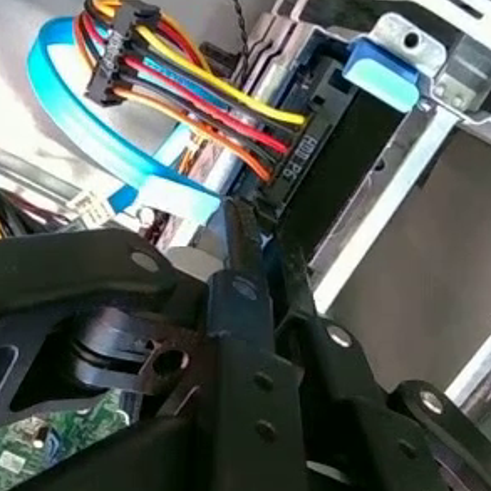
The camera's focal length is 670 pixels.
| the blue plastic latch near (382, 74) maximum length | 0.017 metres |
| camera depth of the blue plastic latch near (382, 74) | 0.143 metres |
